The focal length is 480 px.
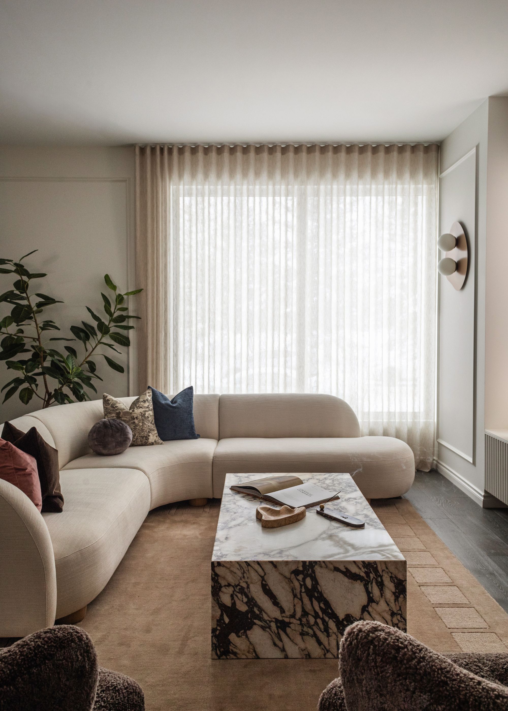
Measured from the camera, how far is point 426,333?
4391mm

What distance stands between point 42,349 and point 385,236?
3158 millimetres

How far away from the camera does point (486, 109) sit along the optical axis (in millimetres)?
3436

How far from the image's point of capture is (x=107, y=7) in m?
2.47

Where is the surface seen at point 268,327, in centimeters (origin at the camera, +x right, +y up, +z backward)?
(13, 26, -443)

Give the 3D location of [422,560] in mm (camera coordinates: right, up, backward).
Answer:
(878, -1071, -2531)

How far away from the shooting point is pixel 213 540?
2.86m

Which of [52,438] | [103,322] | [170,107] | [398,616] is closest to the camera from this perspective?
[398,616]

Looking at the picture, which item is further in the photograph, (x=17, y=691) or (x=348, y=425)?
(x=348, y=425)

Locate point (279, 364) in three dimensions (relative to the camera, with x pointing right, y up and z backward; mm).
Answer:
(236, -78, -4434)

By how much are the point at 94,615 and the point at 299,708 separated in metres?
0.98

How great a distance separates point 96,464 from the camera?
3.04 metres

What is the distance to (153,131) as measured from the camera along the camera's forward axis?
13.4 ft

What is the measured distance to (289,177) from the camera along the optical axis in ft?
14.4

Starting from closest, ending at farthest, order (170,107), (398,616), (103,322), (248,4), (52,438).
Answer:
(398,616), (248,4), (52,438), (170,107), (103,322)

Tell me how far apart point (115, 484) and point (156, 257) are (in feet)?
7.81

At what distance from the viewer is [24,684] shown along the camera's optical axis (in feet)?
2.02

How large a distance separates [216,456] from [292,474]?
0.67 meters

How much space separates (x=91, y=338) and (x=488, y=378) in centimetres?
334

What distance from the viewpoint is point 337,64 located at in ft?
9.86

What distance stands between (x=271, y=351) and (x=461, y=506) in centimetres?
198

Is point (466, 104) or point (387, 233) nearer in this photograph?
point (466, 104)
